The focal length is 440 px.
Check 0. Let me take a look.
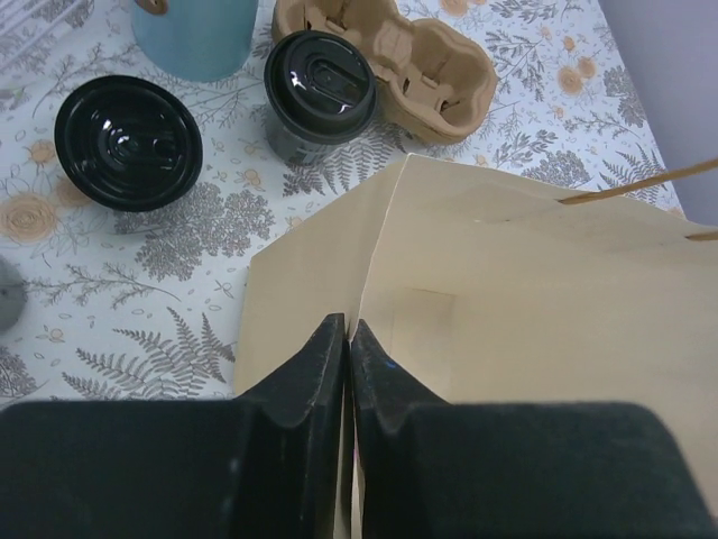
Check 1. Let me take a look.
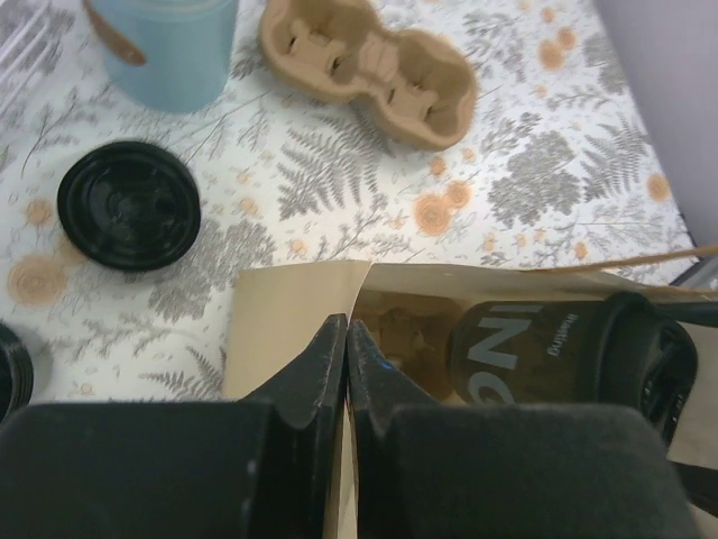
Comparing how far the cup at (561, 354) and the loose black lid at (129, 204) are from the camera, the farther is the loose black lid.
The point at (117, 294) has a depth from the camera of 36.4 cm.
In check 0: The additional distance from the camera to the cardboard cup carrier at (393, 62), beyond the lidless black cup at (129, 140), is 9.0 cm.
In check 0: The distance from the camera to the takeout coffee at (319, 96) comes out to 32.1 cm.
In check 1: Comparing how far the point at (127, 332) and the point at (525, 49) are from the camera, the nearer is the point at (127, 332).
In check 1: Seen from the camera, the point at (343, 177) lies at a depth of 44.3 cm.
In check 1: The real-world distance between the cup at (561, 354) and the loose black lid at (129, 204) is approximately 28.9 cm.
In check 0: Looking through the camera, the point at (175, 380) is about 35.7 cm away.
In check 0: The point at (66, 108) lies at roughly 28.0 cm from the camera.
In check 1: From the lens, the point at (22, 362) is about 25.2 cm away.
